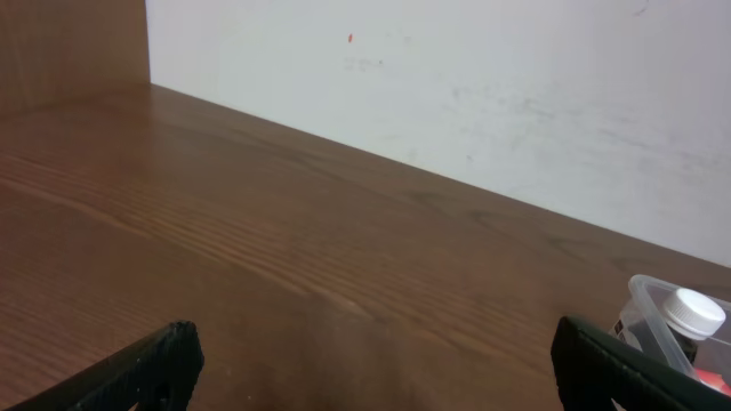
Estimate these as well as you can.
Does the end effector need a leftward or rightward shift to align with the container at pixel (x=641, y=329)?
right
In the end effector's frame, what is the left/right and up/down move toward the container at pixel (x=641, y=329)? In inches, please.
right by 7.8, then down by 4.9
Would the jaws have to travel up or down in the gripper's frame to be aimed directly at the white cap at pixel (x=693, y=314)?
down
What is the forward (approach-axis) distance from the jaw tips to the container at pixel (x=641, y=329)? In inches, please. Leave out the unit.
5.1
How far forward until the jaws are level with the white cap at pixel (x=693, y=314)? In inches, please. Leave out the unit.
4.6
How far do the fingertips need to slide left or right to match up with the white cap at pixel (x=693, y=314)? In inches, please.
right by 8.6
